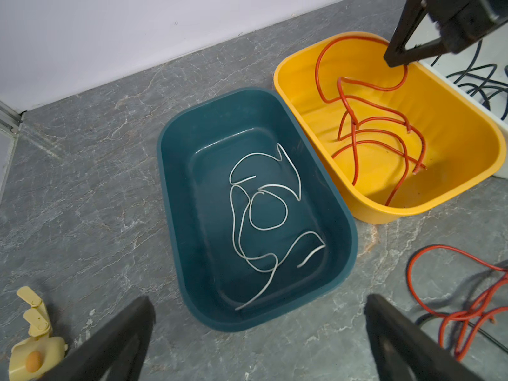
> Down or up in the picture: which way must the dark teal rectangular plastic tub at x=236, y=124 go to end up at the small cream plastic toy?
Down.
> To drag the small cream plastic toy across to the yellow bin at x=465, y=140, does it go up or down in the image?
Up.
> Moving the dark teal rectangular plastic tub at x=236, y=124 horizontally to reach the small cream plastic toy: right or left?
Left.
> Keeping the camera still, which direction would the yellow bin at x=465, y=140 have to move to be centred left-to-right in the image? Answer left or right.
Left.
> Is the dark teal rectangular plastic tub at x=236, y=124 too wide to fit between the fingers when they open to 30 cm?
No.
